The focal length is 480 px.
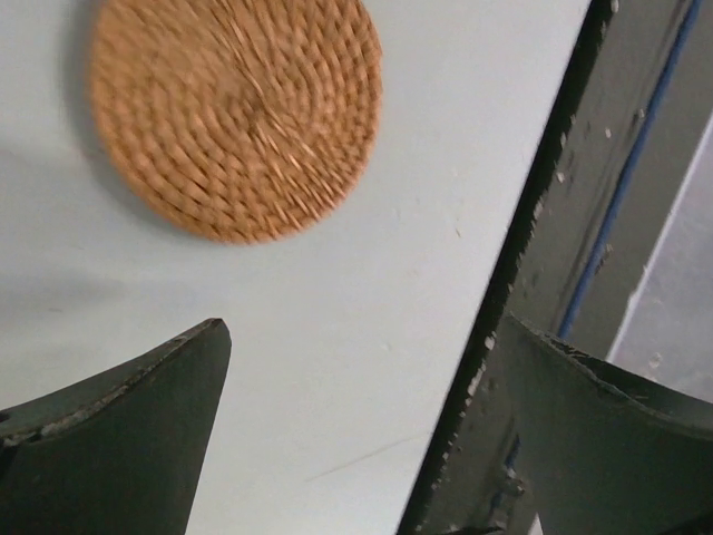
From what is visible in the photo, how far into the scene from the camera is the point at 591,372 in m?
0.095

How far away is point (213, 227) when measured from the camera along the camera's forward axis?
6.56 inches

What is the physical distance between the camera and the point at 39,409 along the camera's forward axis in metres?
0.081

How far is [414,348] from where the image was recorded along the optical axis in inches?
9.44

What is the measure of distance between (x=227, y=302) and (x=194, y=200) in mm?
43

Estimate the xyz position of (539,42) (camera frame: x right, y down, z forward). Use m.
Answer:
(0.083, -0.102, 0.214)

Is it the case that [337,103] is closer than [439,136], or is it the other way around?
[337,103]

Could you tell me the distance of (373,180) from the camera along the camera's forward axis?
19.6 centimetres

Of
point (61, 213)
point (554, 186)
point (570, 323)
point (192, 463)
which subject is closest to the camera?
point (192, 463)

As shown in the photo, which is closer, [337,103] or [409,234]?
[337,103]

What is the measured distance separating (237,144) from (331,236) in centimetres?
5.4

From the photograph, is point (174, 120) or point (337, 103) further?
point (337, 103)

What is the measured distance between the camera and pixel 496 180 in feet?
0.750

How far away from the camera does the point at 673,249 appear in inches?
12.58

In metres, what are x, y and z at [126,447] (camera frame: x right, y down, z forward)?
(-0.043, 0.033, 0.089)

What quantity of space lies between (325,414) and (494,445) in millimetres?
130

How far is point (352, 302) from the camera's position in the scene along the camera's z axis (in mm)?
212

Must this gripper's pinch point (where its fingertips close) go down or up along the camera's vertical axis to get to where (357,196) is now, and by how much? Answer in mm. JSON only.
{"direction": "up", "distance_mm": 48}

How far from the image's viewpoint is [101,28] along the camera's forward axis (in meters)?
0.133

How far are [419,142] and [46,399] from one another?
160 millimetres

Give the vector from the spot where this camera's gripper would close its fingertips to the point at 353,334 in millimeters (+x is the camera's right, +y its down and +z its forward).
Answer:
(-3, 11, 69)

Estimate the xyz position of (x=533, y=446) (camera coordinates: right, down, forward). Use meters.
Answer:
(0.045, 0.045, 0.120)

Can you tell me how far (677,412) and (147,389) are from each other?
96 millimetres

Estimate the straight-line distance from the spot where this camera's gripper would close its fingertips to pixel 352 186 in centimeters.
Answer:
6.3

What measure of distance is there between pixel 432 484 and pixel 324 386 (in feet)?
0.377

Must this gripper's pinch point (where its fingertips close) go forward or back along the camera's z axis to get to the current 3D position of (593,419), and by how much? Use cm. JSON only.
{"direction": "back", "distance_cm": 6.2}

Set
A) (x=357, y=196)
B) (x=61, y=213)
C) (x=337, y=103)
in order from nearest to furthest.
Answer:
(x=61, y=213) → (x=337, y=103) → (x=357, y=196)
